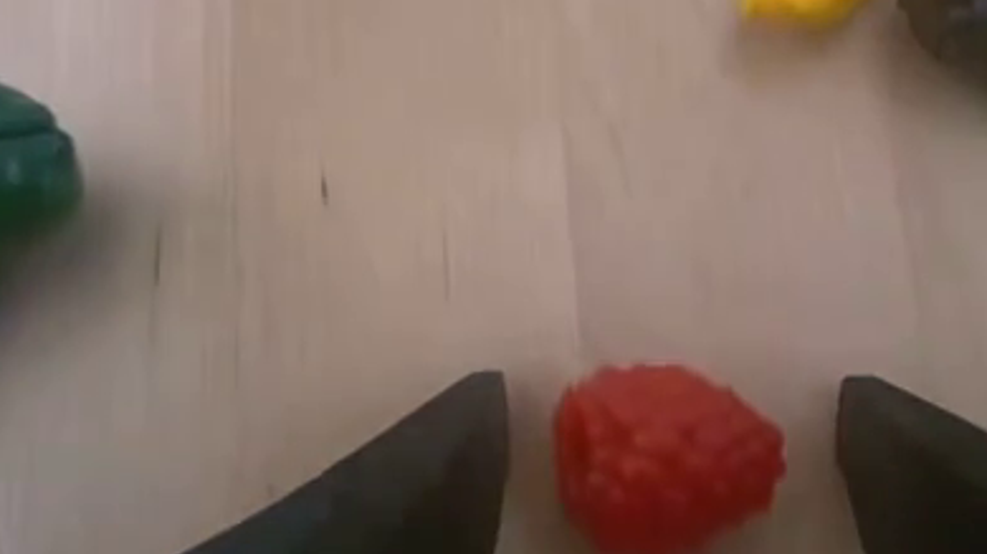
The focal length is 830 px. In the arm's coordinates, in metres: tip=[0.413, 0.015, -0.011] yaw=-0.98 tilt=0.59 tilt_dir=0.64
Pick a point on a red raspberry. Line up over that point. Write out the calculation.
Red raspberry: at (669, 454)
Spot straight below the gripper: (680, 427)
Gap right in the image ≈ -0.002 m
Gap up in the image ≈ -0.005 m
Image right, in the arm's axes = (cos(yaw), sin(yaw)) = (cos(-0.98), sin(-0.98)) = (0.557, -0.830)
Image up, in the arm's axes = (-sin(yaw), cos(yaw)) = (0.830, 0.557)
Move = gap right × image right + gap up × image up = -0.002 × (0.557, -0.830) + (-0.005) × (0.830, 0.557) = (-0.005, -0.001) m
New position = tip + move = (0.413, 0.015) + (-0.005, -0.001) = (0.408, 0.014) m
Distance to move = √((-0.005)² + (-0.001)²) = 0.005 m
Lined up already (within 0.02 m)? 0.005 < 0.02, so yes
